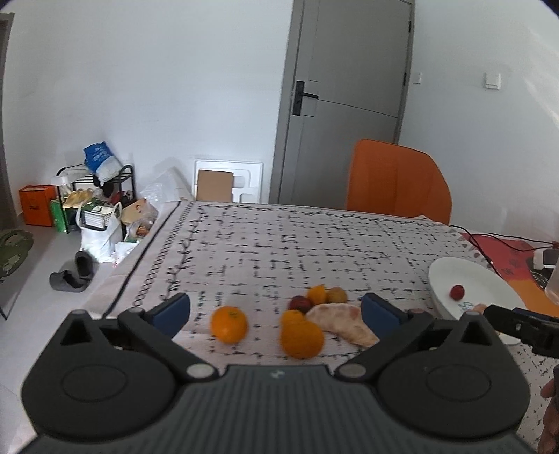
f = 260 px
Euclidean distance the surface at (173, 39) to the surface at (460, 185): 192cm.
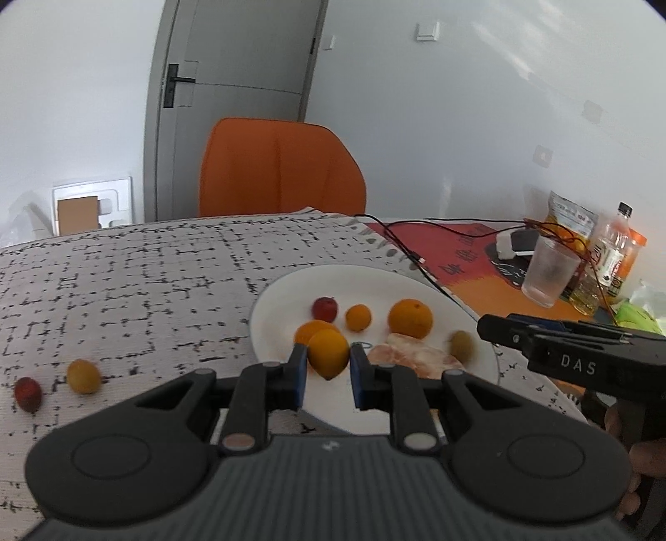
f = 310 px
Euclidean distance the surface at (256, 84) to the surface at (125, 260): 148cm.
